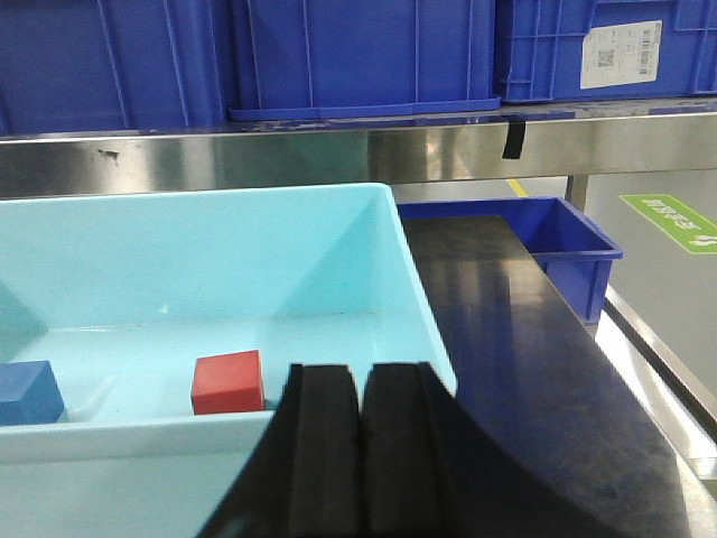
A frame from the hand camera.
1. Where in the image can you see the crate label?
<618, 54>
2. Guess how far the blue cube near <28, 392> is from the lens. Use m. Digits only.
0.290
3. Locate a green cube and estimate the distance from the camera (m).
Green cube not found
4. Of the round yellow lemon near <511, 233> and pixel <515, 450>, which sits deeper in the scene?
No round yellow lemon in this image
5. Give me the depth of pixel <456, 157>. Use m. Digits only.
0.550
